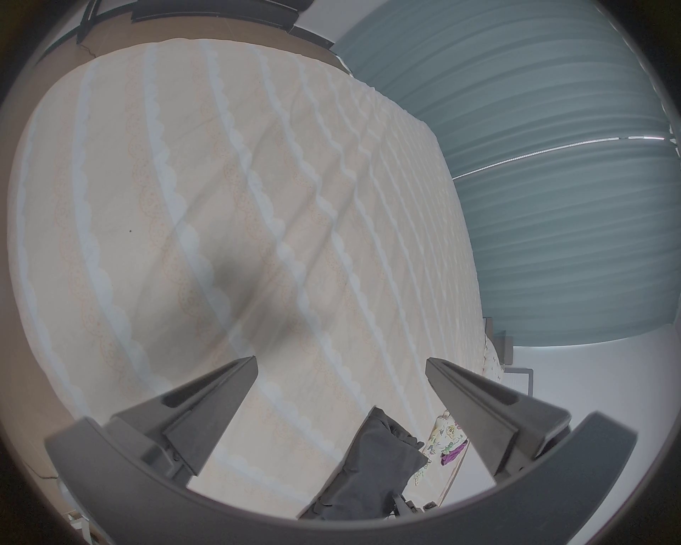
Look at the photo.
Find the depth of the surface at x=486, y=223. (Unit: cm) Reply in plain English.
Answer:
In camera coordinates, the surface at x=486, y=223 has a depth of 113.6 cm.
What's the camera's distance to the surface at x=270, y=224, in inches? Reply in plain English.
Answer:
The distance from the camera to the surface at x=270, y=224 is 6.6 in.
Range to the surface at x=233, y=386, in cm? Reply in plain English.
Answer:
The depth of the surface at x=233, y=386 is 6.8 cm.
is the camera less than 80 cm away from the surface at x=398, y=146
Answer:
Yes
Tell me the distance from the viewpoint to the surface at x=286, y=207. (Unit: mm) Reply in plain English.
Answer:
Seen from the camera, the surface at x=286, y=207 lies at a depth of 181 mm.
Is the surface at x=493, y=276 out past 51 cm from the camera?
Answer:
Yes
